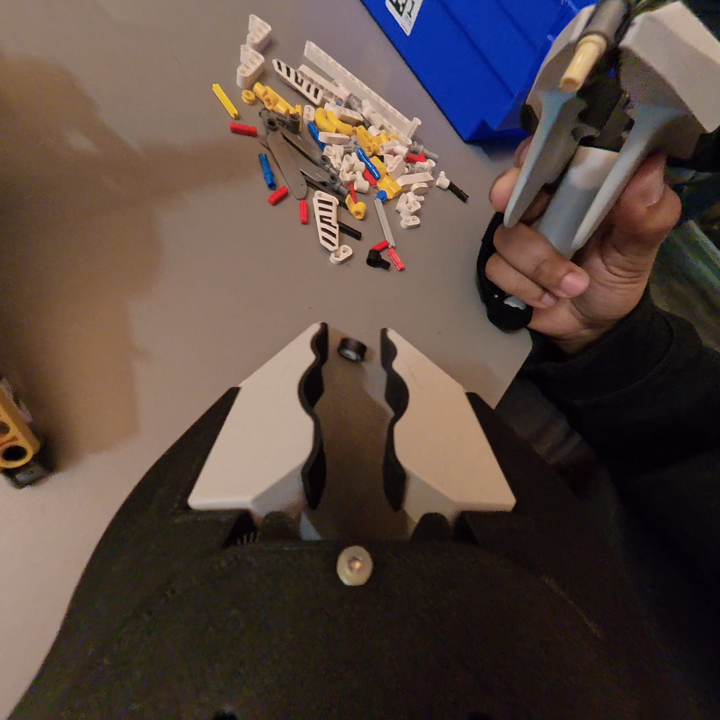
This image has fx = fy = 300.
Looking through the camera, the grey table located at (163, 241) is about 14.4 centimeters away.
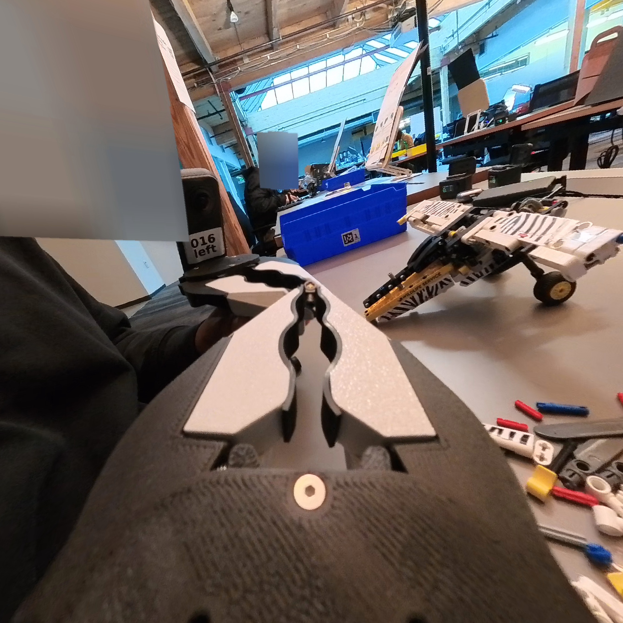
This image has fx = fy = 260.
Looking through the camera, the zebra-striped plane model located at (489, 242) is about 22.4 centimeters away.
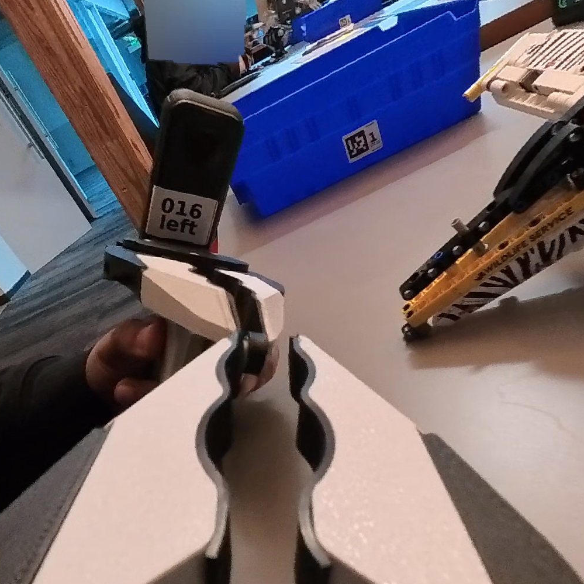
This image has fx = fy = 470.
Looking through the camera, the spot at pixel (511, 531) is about 7.0 centimeters away.
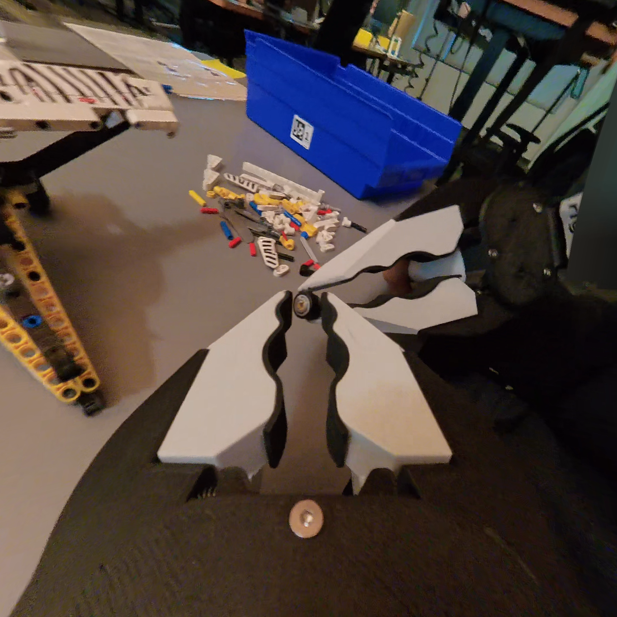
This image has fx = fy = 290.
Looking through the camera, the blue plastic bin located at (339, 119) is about 37.6 centimeters away.
